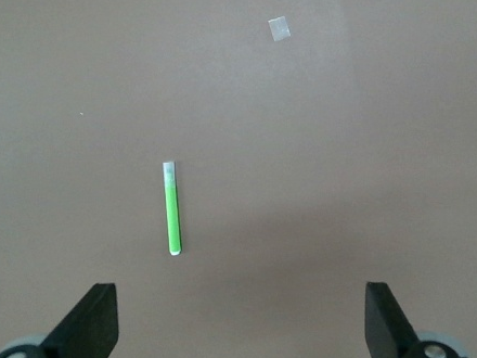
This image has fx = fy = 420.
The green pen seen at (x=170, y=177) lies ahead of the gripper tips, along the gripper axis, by 0.43 m.
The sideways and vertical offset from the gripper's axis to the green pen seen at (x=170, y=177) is 0.13 m to the left and 0.04 m down.
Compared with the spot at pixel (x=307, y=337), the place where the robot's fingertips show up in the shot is higher.
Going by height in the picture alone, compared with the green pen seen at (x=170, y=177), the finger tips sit lower.
